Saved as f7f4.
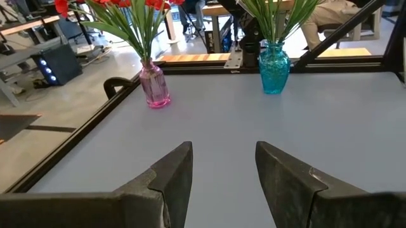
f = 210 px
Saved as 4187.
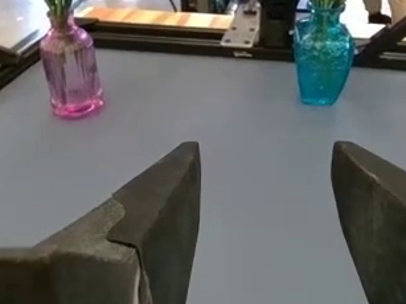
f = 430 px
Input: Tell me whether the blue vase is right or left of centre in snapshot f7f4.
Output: right
